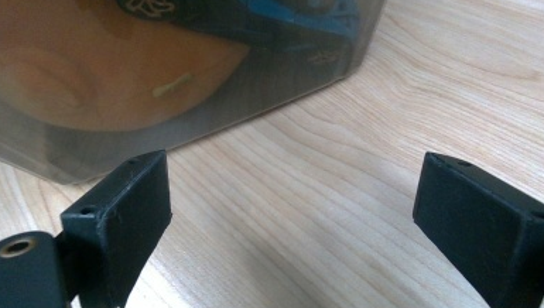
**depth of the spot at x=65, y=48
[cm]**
Somewhere near 9.4 cm.

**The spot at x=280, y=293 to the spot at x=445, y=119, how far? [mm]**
Around 120 mm.

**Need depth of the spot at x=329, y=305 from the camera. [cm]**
I'd estimate 12.3 cm.

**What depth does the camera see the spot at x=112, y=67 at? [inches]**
The camera is 4.2 in from the spot at x=112, y=67.

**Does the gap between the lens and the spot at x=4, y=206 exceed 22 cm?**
No.

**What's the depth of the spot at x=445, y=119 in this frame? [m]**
The camera is 0.162 m from the spot at x=445, y=119.

